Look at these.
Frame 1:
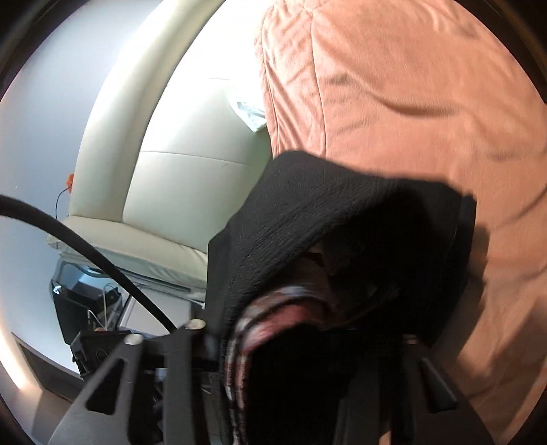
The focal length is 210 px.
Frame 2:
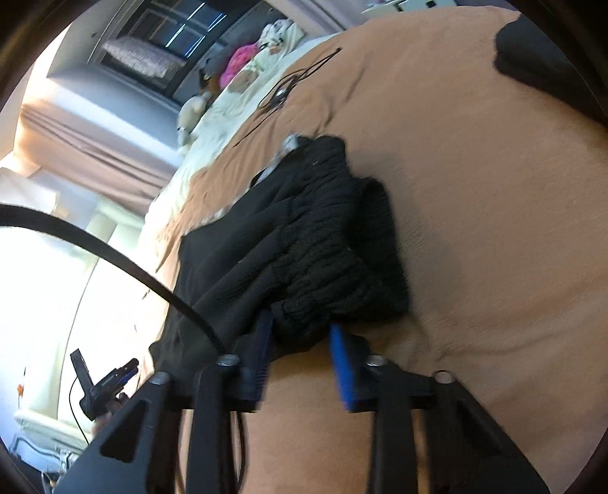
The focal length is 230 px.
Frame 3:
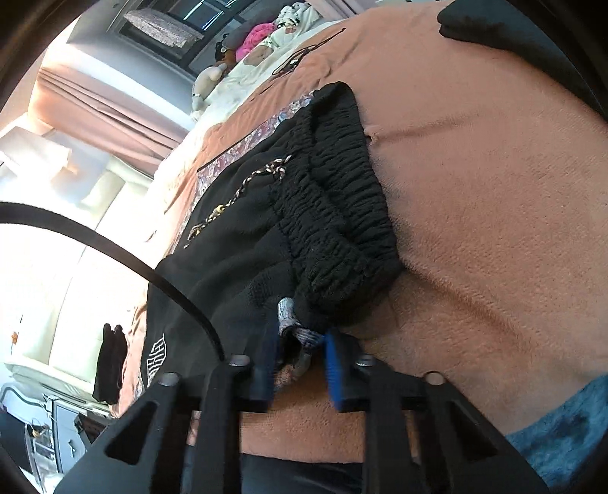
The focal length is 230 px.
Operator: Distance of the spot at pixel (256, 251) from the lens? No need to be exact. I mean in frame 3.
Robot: 18 cm
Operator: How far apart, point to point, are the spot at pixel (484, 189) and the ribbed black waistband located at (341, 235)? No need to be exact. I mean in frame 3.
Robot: 9 cm
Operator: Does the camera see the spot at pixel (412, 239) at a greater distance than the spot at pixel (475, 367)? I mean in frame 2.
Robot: yes
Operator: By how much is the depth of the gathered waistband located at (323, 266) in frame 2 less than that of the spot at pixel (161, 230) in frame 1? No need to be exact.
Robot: 48 cm
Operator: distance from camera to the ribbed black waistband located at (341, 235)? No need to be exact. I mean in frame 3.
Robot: 13 cm
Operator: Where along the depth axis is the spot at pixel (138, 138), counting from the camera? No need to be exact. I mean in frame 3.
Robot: 115 cm
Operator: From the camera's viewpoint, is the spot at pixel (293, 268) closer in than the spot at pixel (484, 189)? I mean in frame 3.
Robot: no
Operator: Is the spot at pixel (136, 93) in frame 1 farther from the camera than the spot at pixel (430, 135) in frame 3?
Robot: yes
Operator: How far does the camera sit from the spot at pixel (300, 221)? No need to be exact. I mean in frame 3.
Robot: 16 cm
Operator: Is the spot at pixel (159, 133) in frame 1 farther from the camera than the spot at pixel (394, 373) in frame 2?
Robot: yes
